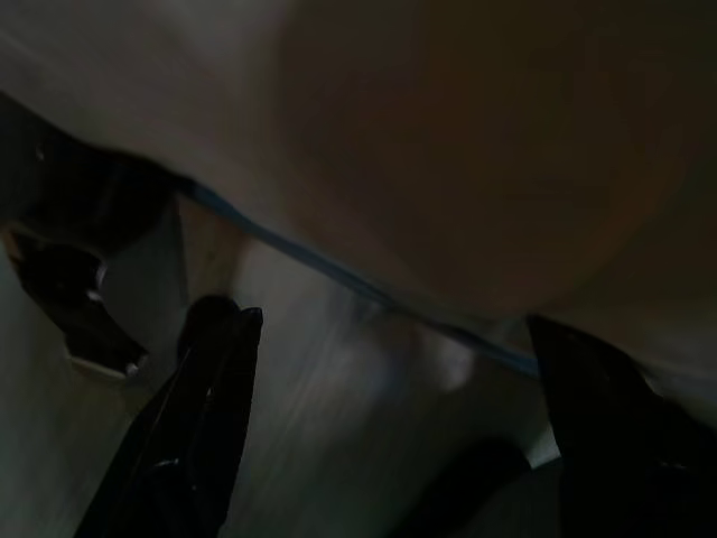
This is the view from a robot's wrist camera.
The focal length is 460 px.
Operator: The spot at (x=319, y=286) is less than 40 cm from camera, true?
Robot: Nope
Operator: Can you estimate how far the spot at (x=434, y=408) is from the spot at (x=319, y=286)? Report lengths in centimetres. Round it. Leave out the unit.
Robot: 20
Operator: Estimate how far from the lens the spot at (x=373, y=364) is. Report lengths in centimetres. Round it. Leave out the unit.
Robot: 54
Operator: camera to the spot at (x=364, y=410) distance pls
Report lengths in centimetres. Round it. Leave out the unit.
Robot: 53
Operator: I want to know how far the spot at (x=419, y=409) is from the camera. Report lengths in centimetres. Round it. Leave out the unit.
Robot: 52
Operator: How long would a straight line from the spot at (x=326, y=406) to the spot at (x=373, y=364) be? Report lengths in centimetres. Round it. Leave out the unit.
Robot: 7
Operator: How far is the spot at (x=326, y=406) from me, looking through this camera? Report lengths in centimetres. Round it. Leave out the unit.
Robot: 54
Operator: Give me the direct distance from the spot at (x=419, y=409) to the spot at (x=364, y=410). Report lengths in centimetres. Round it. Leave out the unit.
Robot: 6
